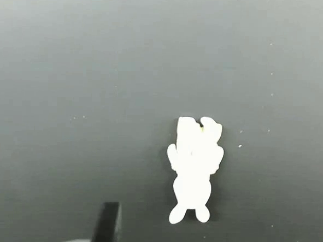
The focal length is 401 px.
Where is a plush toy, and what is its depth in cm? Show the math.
Pixel: (192, 165)
Opposite edges: (194, 118), (197, 220)
Span in pixels = √((197 − 194)² + (220 − 118)²) = 102 px
Real span ≈ 9.8 cm
Distance from the camera = focal length × real span / span in pixels = 401 × 9.8 / 102 = 38.5 cm
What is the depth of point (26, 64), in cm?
35.7
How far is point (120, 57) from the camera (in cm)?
35.0
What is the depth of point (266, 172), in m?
0.371
